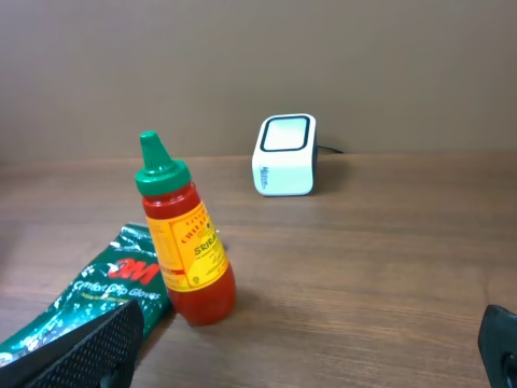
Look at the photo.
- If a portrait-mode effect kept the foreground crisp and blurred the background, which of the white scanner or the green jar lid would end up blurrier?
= the white scanner
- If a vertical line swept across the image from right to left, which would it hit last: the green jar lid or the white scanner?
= the green jar lid
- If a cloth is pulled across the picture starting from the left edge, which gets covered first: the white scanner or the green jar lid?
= the green jar lid
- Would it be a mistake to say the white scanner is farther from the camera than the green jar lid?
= no
